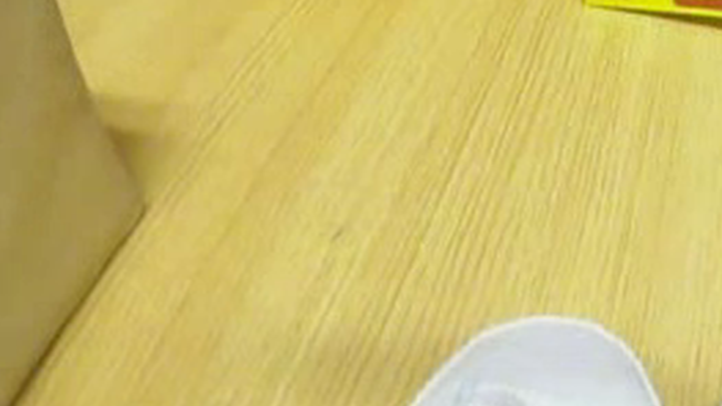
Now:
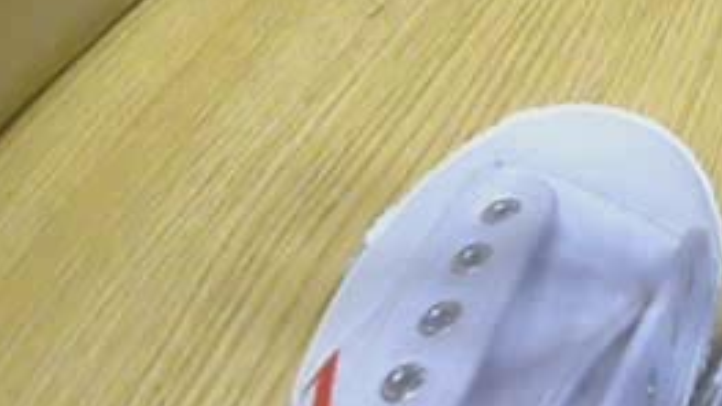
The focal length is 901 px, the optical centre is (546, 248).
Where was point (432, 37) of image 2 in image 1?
[389, 244]
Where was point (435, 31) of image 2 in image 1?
[390, 238]
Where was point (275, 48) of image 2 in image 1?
[257, 268]
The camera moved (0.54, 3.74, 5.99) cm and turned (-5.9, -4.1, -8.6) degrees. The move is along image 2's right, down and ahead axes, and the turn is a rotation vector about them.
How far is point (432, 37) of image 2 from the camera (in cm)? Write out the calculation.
In image 1: (389, 244)
Lens distortion: too large to triangulate
Estimated depth ≈ 30.4 cm
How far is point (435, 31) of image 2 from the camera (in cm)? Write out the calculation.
In image 1: (390, 238)
Lens distortion: too large to triangulate
Estimated depth ≈ 30.5 cm
